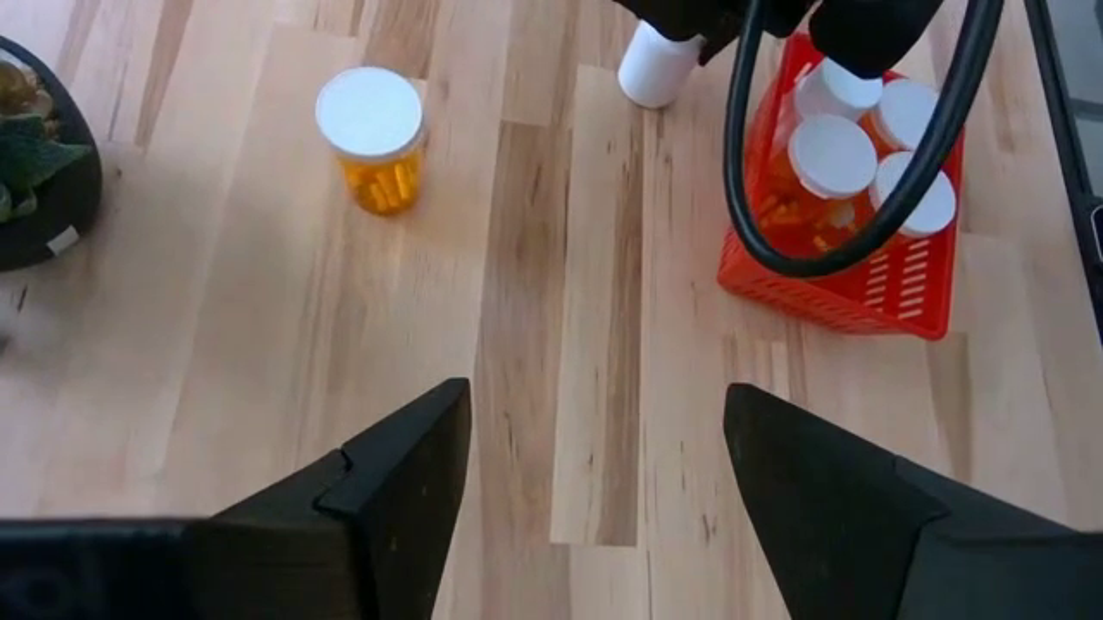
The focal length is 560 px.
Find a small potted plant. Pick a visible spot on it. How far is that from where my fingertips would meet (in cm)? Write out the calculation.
Where the fingertips would meet: pixel (607, 413), depth ≈ 11.0 cm
Small potted plant: pixel (52, 178), depth ≈ 21.8 cm
Ahead = object depth − fingertip depth = 21.8 − 11.0 = 10.8 cm
Right of the fingertips ≈ -20.8 cm
Down from the fingertips ≈ -7.3 cm
Distance = √(ahead² + right² + down²) = √(10.8² + (-20.8)² + (-7.3)²) = 24.5 cm
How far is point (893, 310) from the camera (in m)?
0.305
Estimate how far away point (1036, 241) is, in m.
0.375
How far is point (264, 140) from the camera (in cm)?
29.7
